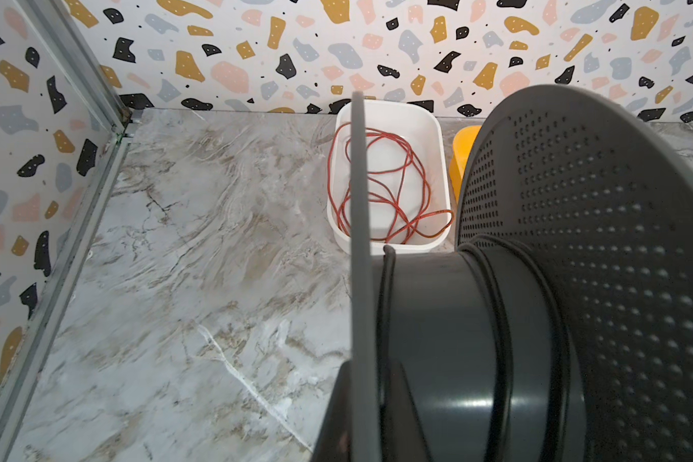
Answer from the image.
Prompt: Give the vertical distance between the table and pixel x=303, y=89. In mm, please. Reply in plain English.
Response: It's 34 mm up.

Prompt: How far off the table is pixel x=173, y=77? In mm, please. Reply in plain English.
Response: It's 51 mm up.

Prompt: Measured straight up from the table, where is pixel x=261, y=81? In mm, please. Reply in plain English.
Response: It's 47 mm up.

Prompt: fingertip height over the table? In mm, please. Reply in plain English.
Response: I'd estimate 337 mm.

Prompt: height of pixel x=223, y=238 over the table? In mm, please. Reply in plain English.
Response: Its height is 0 mm.

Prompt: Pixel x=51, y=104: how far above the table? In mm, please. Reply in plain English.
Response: It's 73 mm up.

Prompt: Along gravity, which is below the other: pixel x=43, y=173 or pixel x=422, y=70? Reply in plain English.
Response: Pixel x=43, y=173 is lower.

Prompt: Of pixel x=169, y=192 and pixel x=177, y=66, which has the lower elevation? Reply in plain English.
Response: It's pixel x=169, y=192.

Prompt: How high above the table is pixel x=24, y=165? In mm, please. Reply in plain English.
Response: It's 59 mm up.

